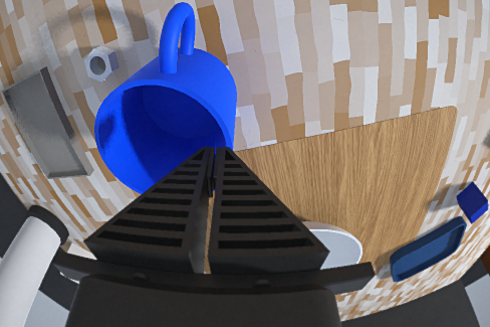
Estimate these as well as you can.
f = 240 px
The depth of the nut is 180mm.
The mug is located 106mm from the end effector's fingertips.
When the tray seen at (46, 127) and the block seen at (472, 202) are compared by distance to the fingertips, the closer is the tray.
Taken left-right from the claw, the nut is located 113mm to the left.
